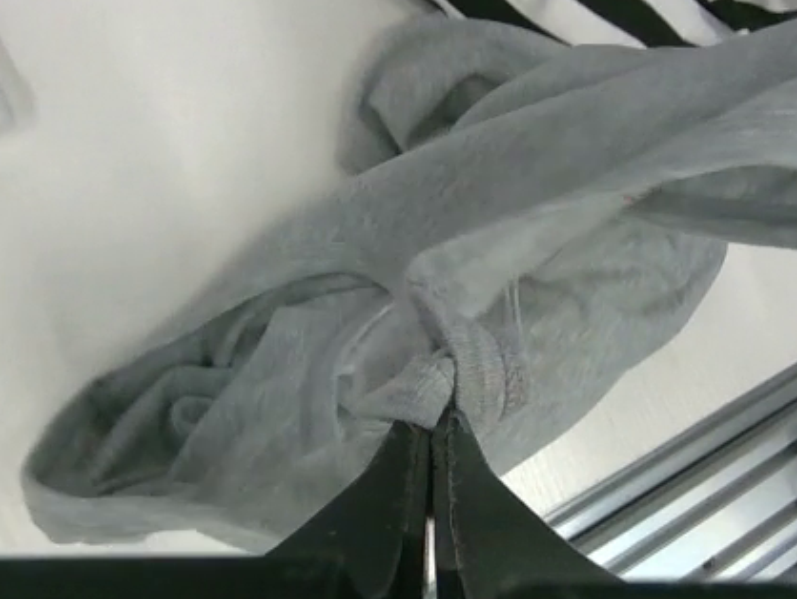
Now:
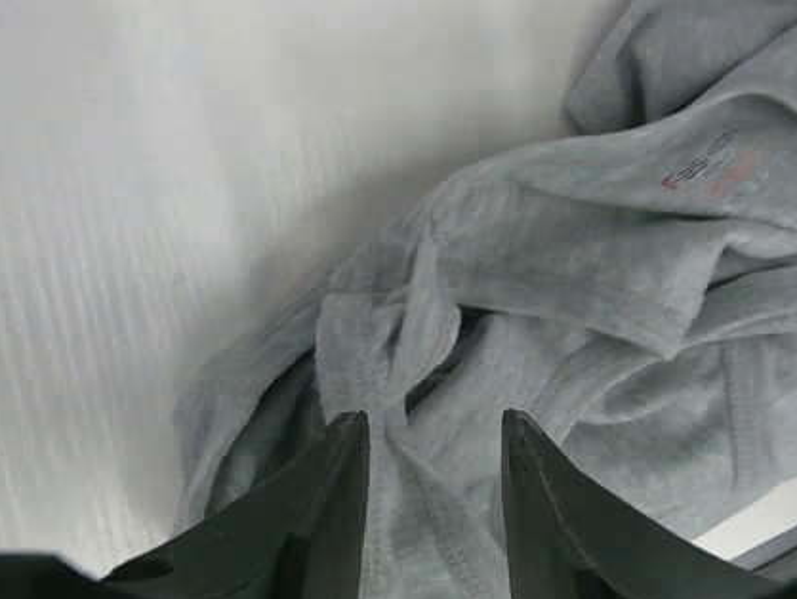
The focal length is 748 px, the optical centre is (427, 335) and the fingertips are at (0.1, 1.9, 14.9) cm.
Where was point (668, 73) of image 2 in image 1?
[396, 111]
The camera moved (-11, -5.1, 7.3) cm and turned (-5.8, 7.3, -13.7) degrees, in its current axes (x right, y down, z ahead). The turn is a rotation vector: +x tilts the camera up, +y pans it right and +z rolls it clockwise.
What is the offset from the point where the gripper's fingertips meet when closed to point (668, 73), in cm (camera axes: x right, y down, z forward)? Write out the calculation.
In image 1: (396, 111)
Lens distortion: small
Without the rotation = (396, 111) rotated by (5.8, -7.3, 13.7) degrees = (364, 11)
Disparity in x = 364 - 668 = -304 px
Pixels from centre = 364 - 427 = -63 px
Depth = (focal length * move right - pixels from centre * move ahead) / disparity = (748 * (-11) - (-63) * 7.3) / (-304) = (-8228 - (-459.9)) / (-304) = -7768.1 / (-304) = 25.6 cm
Right of the camera = (x - centre x) * depth / focal length = (668 - 427) * 25.6 / 748 = 8.2 cm
Down from the camera = (y - centre y) * depth / focal length = (73 - 335) * 25.6 / 748 = -9.0 cm
From the fingertips = (right, down, depth) - fingertips = (8.2, -9.0, 25.6) - (0.1, 1.9, 14.9) = (8.1, -10.9, 10.7) cm
Between the fingers? no
